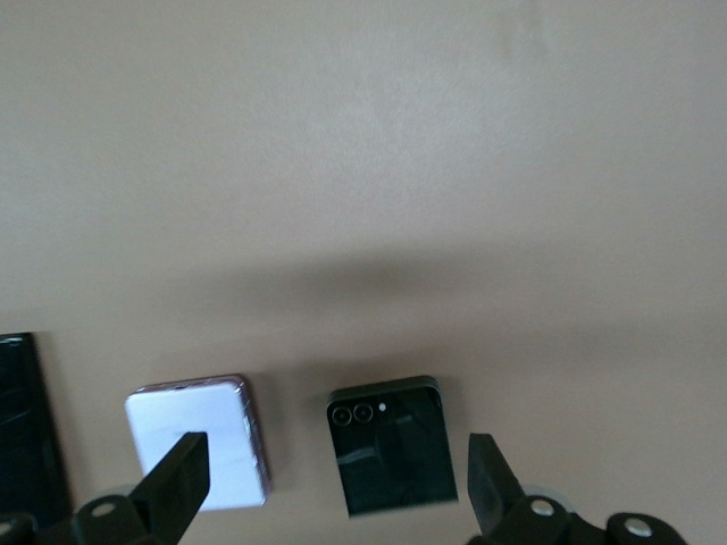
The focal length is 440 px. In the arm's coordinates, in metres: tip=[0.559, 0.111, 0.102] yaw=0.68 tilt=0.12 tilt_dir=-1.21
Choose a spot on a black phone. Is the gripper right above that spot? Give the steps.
Black phone: pixel (34, 483)
Going straight down, the gripper lands at: (357, 341)
Gap right in the image ≈ -0.212 m
Gap up in the image ≈ -0.091 m
Image right, in the arm's axes = (cos(yaw), sin(yaw)) = (cos(0.68), sin(0.68)) = (0.778, 0.629)
Image up, in the arm's axes = (-sin(yaw), cos(yaw)) = (-0.629, 0.778)
Move = gap right · image right + gap up · image up = -0.212 · (0.778, 0.629) + (-0.091) · (-0.629, 0.778) = (-0.108, -0.204) m
Target = tip + move = (0.559, 0.111) + (-0.108, -0.204) = (0.451, -0.093) m
Distance to move = √((-0.108)² + (-0.204)²) = 0.231 m
Lined up (within 0.02 m)? 0.231 ≥ 0.02, so no
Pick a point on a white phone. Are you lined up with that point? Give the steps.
White phone: pixel (212, 405)
Going straight down, the gripper lands at: (357, 341)
Gap right in the image ≈ -0.087 m
Gap up in the image ≈ -0.035 m
Image right, in the arm's axes = (cos(yaw), sin(yaw)) = (cos(0.68), sin(0.68)) = (0.778, 0.629)
Image up, in the arm's axes = (-sin(yaw), cos(yaw)) = (-0.629, 0.778)
Move = gap right · image right + gap up · image up = -0.087 · (0.778, 0.629) + (-0.035) · (-0.629, 0.778) = (-0.046, -0.082) m
Target = tip + move = (0.559, 0.111) + (-0.046, -0.082) = (0.513, 0.029) m
Distance to move = √((-0.046)² + (-0.082)²) = 0.094 m
Lined up (within 0.02 m)? 0.094 ≥ 0.02, so no
